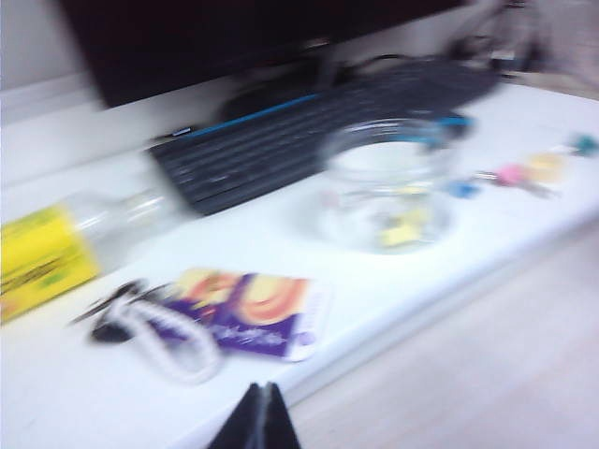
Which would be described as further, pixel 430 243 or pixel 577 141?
pixel 577 141

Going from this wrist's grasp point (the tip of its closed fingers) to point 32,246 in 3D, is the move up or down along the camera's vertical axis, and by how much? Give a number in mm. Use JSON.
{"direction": "up", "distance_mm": 24}

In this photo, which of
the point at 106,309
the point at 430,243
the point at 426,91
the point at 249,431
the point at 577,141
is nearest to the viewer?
the point at 249,431

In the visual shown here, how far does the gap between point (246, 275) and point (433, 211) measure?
0.163 meters

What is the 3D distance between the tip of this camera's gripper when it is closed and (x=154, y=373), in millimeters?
184

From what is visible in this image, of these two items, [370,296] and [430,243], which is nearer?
[370,296]

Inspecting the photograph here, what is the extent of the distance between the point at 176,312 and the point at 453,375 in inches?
7.53

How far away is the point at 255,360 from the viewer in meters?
0.250

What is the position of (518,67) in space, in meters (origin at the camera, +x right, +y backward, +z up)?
(0.342, -0.694, 0.257)

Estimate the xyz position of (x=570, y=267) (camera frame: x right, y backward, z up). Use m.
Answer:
(0.221, -0.359, -0.035)

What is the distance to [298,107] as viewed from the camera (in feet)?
1.726

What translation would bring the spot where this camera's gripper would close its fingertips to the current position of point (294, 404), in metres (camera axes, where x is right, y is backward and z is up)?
(0.000, -0.191, -0.082)

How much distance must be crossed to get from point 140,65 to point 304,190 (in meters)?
0.234

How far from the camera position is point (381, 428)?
266 mm

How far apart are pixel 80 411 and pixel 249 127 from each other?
0.340 m

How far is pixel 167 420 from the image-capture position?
22.6 cm

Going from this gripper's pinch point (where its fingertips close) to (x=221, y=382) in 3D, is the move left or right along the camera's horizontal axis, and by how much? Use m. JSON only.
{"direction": "left", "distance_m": 0.040}

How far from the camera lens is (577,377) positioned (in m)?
0.278

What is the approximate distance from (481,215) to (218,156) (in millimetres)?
264

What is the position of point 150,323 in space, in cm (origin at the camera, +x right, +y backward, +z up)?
(-9.9, -26.7, -6.1)

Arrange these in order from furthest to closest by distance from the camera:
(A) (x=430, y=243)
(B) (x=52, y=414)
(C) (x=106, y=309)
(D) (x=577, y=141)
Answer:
(D) (x=577, y=141) → (A) (x=430, y=243) → (C) (x=106, y=309) → (B) (x=52, y=414)

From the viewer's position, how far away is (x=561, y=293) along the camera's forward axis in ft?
1.108

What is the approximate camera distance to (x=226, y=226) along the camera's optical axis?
1.244 ft

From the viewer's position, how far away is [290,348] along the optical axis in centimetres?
24.9

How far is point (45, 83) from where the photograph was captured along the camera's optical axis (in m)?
0.512

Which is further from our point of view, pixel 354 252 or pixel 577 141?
pixel 577 141

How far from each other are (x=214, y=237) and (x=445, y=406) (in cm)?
22.1
